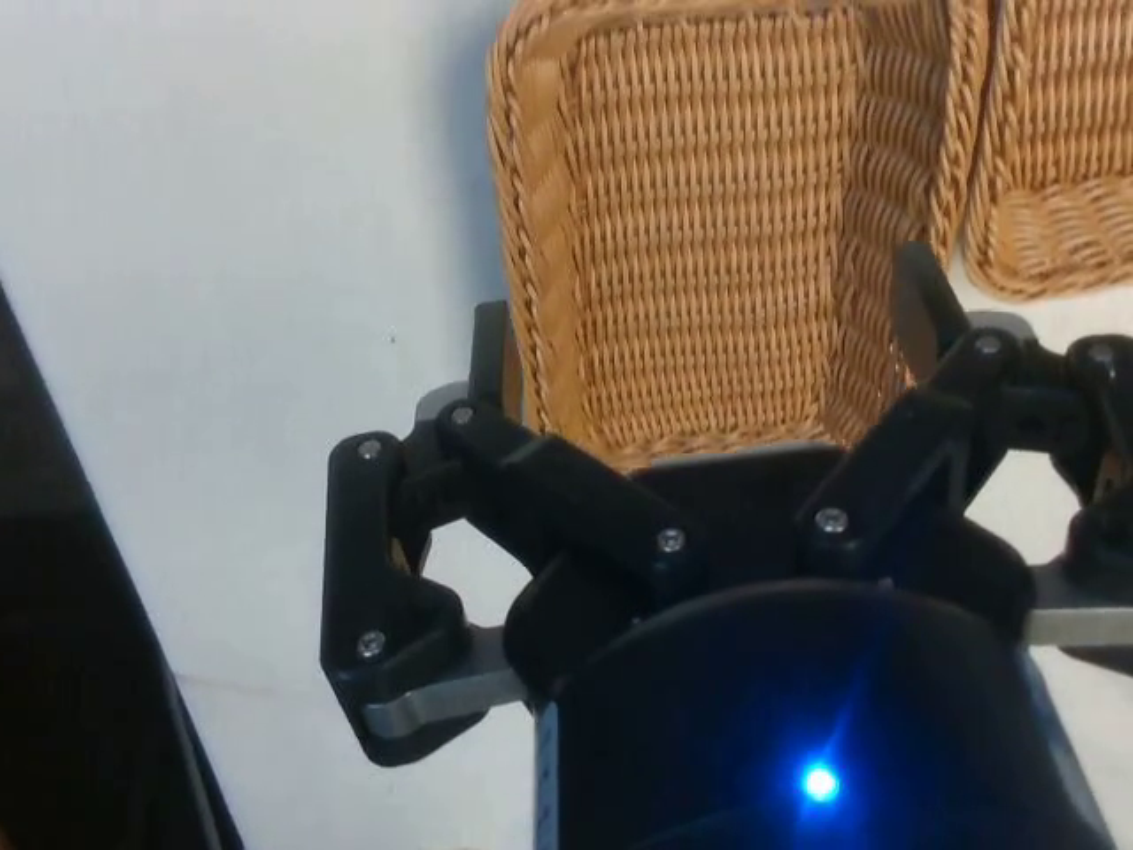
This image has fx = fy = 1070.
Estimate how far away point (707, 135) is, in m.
0.496
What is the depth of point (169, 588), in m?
0.669
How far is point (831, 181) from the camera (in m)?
0.514
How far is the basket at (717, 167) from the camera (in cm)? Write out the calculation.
Real size ~ 19.7 cm
Edge pixels: (503, 234), (953, 234)
Size in the image = 953 - 503 = 450 px
Depth = focal length * real size / size in the image = 1070 * 19.7 / 450 = 46.8 cm
